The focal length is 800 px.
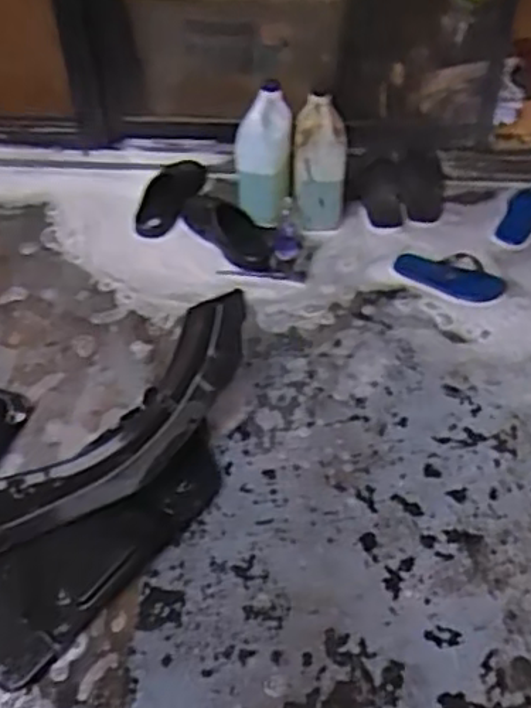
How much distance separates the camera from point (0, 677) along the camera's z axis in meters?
1.188

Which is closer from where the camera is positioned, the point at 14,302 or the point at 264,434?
the point at 264,434

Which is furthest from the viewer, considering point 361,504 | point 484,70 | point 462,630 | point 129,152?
point 129,152

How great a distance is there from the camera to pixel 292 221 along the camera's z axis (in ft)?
5.993

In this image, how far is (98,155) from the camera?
2170mm

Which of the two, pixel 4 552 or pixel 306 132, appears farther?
pixel 306 132

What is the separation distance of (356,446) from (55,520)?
1.826 feet

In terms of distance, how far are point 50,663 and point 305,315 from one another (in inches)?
34.42

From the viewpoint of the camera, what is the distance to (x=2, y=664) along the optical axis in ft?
3.946

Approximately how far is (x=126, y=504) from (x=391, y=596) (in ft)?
1.577

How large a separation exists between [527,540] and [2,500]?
912mm

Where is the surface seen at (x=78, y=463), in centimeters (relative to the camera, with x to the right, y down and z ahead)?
(-34.2, 20.1, 144.3)

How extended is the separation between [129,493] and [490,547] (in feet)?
2.056

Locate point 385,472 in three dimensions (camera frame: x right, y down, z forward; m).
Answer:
(0.216, 0.213, 1.427)

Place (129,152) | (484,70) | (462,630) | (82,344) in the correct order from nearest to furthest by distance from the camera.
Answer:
(462,630)
(82,344)
(484,70)
(129,152)

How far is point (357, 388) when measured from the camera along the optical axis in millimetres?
1571

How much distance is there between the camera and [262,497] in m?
1.411

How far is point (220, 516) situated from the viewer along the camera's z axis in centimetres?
138.3

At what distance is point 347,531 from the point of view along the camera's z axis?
1354 millimetres

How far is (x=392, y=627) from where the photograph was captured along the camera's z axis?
123.8cm

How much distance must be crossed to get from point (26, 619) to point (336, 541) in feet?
1.721

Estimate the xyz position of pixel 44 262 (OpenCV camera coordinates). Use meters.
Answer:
(-0.533, -0.219, 1.921)

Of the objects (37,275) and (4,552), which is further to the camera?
(37,275)
